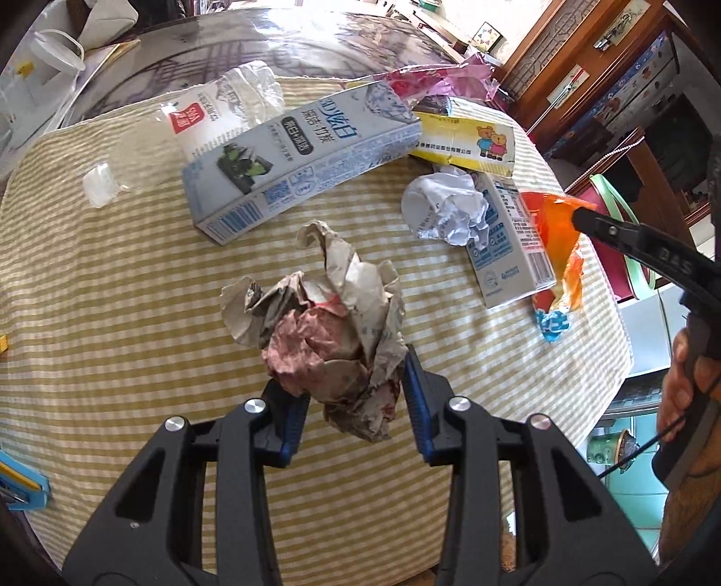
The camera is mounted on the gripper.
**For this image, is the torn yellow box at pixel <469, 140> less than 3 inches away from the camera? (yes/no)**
no

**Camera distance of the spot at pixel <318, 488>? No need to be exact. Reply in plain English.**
It's 5 inches away.

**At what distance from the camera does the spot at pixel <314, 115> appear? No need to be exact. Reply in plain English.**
Looks like 6 inches.

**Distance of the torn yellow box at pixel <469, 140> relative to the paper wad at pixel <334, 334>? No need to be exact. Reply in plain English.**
I get 7 inches.

